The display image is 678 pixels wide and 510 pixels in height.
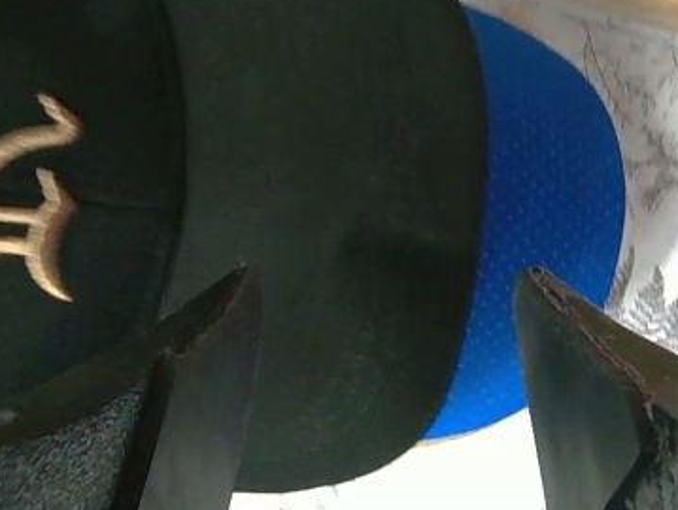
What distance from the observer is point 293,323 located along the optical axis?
0.187 m

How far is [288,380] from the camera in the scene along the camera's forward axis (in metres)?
0.191

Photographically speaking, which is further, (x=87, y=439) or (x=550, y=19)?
(x=550, y=19)

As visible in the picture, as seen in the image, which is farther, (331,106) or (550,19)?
(550,19)

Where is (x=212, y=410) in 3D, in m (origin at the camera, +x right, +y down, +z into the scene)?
(-0.019, 0.023, 0.115)

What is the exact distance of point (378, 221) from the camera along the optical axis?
186mm

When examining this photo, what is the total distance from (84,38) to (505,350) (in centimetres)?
14.8

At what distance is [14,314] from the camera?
177 millimetres

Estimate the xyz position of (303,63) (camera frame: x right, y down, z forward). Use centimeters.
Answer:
(-0.9, -5.0, 19.0)

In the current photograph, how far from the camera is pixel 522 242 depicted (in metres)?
0.219

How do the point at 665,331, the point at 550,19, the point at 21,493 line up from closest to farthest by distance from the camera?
the point at 21,493 < the point at 665,331 < the point at 550,19

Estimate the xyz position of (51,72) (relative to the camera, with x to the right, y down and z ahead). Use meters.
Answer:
(-0.069, -0.044, 0.180)

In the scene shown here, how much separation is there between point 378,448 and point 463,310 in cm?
4.6

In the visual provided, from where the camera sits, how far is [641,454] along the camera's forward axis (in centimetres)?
7.6

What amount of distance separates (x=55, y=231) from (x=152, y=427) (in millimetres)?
101

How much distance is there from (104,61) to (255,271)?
6.5 cm

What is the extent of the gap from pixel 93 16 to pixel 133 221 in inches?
2.21

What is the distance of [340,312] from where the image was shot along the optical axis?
187 millimetres

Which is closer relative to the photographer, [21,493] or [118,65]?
[21,493]

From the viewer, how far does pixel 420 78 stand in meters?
0.189

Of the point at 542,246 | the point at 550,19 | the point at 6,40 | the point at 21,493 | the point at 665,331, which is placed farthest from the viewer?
the point at 550,19

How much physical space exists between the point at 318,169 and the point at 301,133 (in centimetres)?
1.0

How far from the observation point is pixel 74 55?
7.22 inches
